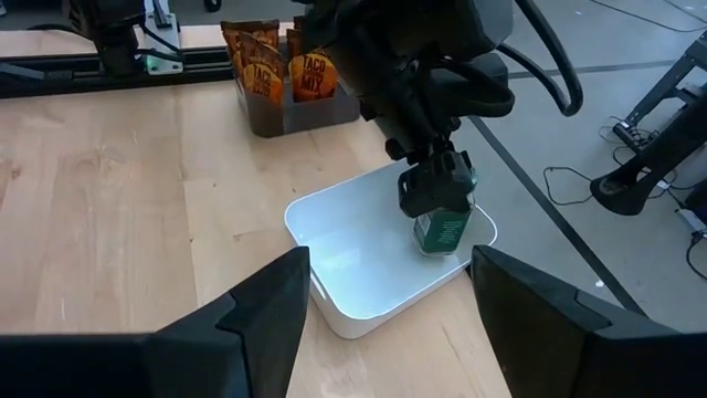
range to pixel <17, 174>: 0.43 m.
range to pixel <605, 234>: 1.63 m.
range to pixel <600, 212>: 1.71 m.
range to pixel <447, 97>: 0.29 m.
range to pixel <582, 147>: 2.03 m.
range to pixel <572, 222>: 1.65 m.
